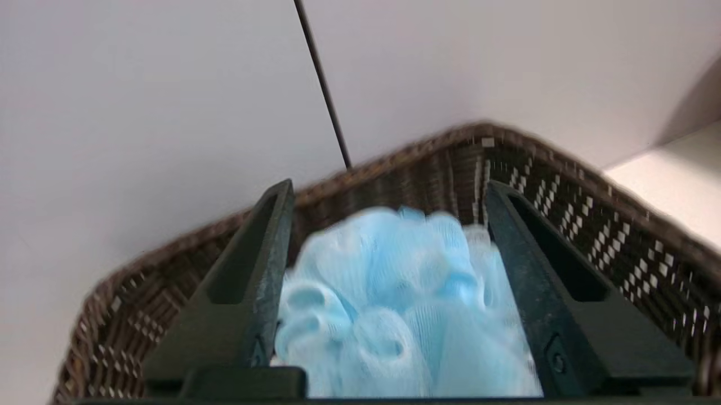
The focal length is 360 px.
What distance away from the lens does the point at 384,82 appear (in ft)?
0.743

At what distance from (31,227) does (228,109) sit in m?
0.136

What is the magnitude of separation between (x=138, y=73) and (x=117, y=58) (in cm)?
1.1

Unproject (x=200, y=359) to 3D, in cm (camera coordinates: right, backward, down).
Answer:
(-2.9, -6.7, 2.9)

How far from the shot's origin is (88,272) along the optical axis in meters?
0.239

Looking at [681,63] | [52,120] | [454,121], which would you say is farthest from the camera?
[681,63]

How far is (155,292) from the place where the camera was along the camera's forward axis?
0.233 m

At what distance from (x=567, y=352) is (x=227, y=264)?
8.0cm

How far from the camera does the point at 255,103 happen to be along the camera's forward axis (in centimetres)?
21.0

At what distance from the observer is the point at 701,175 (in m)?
0.310

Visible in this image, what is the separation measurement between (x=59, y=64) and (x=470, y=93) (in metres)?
0.233

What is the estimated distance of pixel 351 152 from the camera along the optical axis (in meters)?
0.250

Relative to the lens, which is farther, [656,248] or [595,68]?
[595,68]

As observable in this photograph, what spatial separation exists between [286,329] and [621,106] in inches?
12.47

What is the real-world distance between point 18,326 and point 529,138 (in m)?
0.367

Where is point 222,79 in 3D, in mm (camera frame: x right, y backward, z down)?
(-73, -196, -66)

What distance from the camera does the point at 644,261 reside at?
0.178 meters

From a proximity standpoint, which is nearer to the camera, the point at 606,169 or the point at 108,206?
the point at 108,206

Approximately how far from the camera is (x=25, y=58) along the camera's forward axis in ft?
0.540

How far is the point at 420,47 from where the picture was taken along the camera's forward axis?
220mm

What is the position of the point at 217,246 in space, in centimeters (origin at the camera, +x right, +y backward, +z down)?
(-9.2, -24.0, 3.1)

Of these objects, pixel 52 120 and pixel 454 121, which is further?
pixel 454 121

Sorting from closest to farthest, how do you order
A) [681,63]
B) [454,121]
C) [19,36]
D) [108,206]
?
[19,36] < [108,206] < [454,121] < [681,63]
